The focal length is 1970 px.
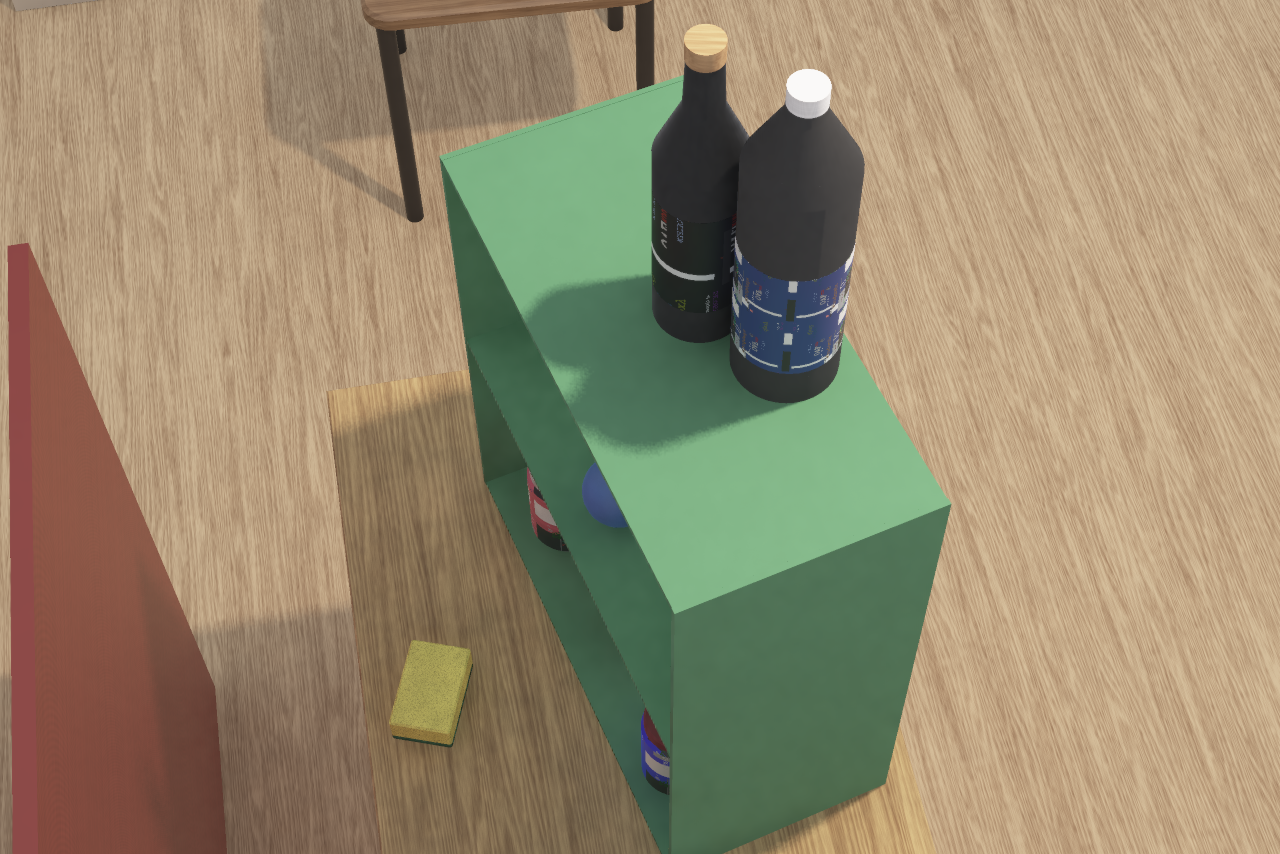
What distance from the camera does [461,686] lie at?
1958 millimetres

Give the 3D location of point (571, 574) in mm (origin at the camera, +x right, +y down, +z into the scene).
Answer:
(-72, 154, 2059)

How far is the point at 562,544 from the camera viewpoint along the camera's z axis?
205.6cm

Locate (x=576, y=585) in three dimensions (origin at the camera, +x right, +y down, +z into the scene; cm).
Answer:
(-6.6, 16.5, 205.2)

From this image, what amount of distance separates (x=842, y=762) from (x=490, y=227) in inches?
23.73

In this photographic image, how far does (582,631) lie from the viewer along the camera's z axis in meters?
2.02

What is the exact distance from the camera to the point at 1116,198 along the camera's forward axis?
3.22m

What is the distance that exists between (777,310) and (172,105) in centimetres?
214.7

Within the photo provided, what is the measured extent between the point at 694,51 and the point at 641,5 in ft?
5.15

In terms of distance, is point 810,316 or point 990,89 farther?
point 990,89

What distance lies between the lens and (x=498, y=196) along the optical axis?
166.9cm

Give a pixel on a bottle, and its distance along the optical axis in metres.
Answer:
(696, 197), 1.433 metres

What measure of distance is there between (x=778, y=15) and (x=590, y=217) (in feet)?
6.24

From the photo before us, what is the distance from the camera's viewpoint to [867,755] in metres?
1.85

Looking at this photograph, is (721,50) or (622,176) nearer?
(721,50)

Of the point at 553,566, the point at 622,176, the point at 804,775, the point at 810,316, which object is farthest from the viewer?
the point at 553,566

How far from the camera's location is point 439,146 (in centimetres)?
329.1

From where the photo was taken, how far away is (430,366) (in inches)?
119.67
